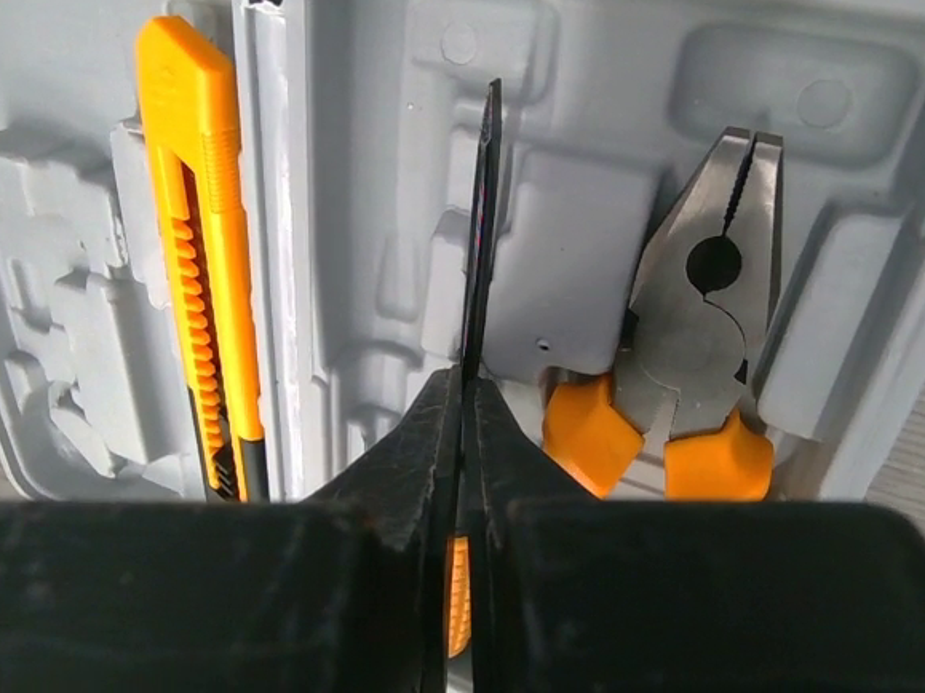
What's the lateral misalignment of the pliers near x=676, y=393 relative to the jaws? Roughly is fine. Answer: right 4 cm
